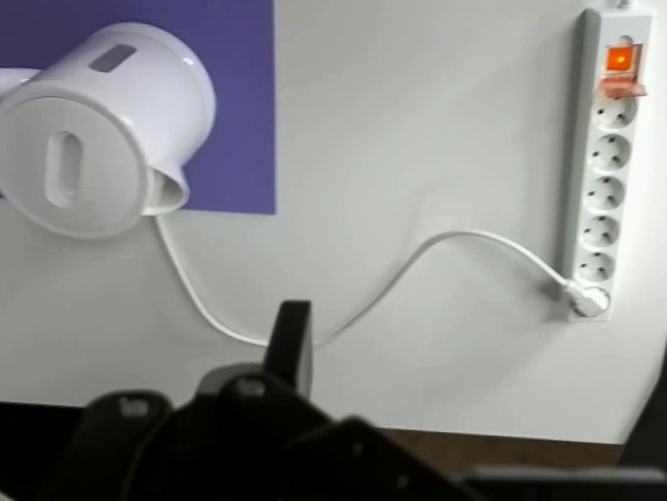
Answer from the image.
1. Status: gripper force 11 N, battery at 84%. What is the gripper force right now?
11 N
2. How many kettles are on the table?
There is one kettle.
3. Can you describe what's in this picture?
A white electric kettle sits partly on a purple mat on a white table, with its cord running to a power strip and a dark gripper in the foreground.
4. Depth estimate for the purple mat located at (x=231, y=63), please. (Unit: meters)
It's 0.619 m away.
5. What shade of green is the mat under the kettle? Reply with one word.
Purple
